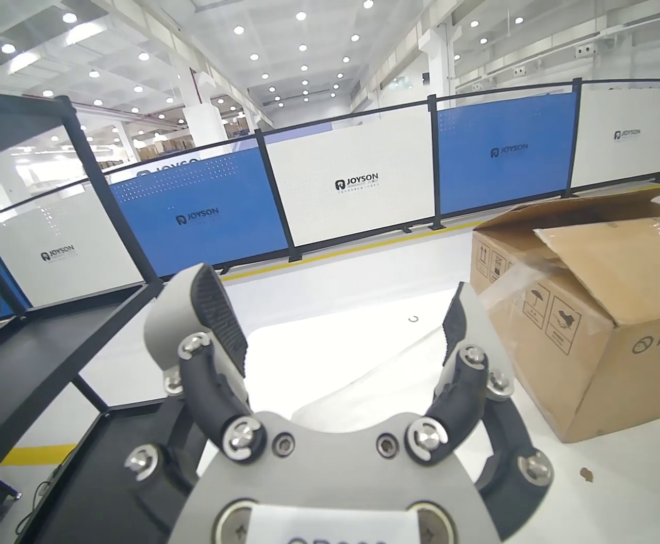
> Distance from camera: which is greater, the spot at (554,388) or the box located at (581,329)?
The spot at (554,388).
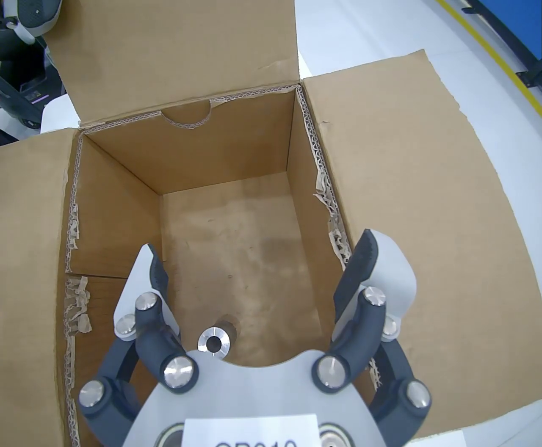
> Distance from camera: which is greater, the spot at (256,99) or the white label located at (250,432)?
The spot at (256,99).
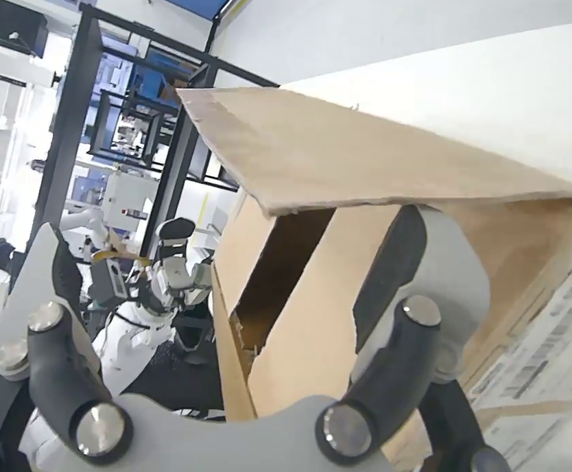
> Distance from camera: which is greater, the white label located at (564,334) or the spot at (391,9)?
The spot at (391,9).
